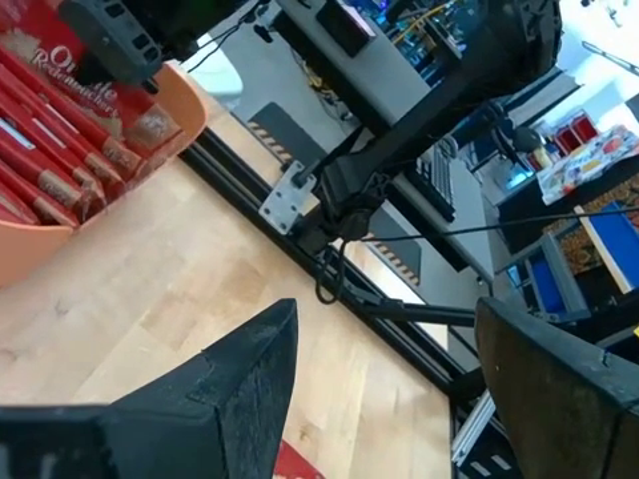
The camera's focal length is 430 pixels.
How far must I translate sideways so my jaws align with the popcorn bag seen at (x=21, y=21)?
0.255 m to the left
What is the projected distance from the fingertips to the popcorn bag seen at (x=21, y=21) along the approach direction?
0.258 m
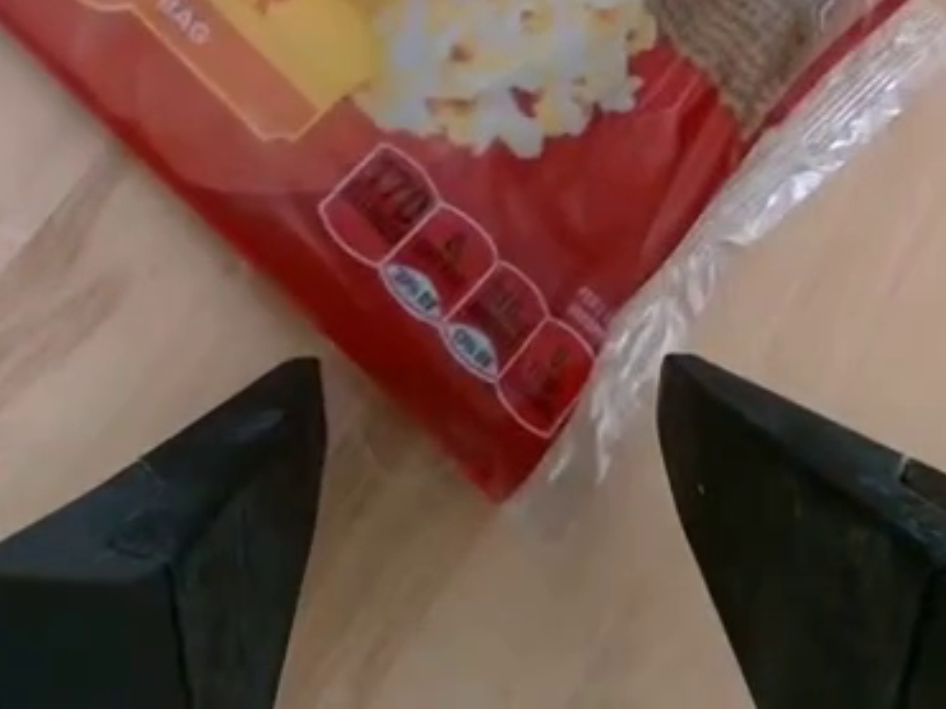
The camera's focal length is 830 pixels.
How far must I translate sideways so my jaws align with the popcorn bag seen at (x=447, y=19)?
0.007 m to the left
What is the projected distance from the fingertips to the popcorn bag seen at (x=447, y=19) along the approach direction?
0.007 m
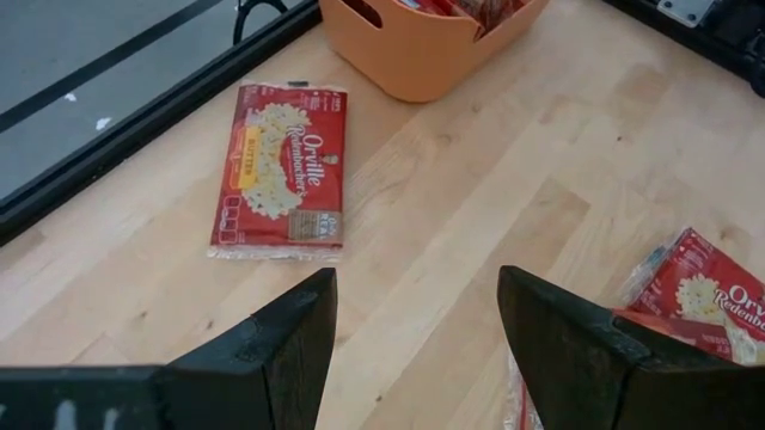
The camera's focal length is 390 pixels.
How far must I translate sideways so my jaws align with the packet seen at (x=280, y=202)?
0.099 m to the left
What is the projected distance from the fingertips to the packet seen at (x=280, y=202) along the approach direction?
0.211 m
